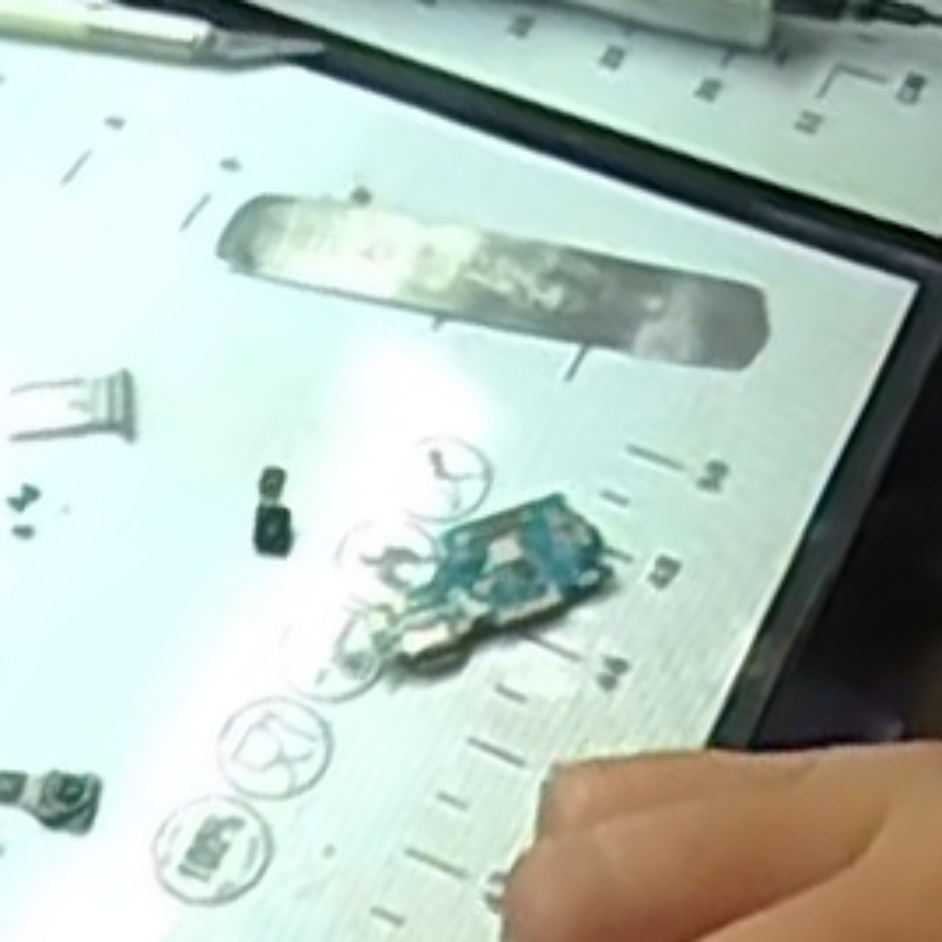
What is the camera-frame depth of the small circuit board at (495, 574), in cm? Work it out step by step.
Opposite edges: (376, 634), (607, 542)
True span across the line of sight ~ 3.9 cm
Span in the image = sqrt((607 - 376)**2 + (634 - 542)**2) = 249 px
Focal length ~ 2270 px
Distance from the camera = focal length * true span / span in the image = 2270 * 3.9 / 249 = 35.6 cm
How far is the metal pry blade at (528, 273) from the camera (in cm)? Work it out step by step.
Opposite edges: (222, 227), (768, 339)
True span across the line of sight ~ 9.7 cm
Span in the image = sqrt((768 - 222)**2 + (339 - 227)**2) = 557 px
Distance from the camera = focal length * true span / span in the image = 2270 * 9.7 / 557 = 39.5 cm
